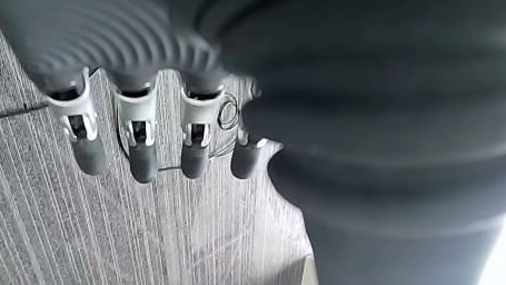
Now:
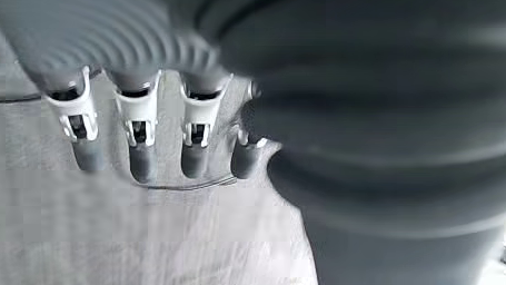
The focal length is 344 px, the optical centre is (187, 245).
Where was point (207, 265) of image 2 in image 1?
[219, 235]
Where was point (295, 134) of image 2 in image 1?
on the gripper
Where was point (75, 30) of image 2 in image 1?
on the gripper
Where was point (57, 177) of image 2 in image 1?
[76, 174]
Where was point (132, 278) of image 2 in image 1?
[158, 259]
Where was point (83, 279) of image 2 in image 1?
[116, 267]
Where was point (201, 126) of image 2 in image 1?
on the gripper
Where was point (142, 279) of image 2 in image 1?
[166, 259]
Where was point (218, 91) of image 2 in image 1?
on the gripper
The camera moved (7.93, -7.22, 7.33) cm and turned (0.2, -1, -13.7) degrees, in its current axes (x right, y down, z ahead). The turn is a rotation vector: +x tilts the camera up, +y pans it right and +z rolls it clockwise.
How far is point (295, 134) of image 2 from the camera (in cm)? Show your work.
Same point in image 1: it moves with the camera, so can't triangulate
Depth by eye ≈ 5.6 cm
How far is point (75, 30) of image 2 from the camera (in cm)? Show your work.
Same point in image 1: it moves with the camera, so can't triangulate
Depth by eye ≈ 7.7 cm
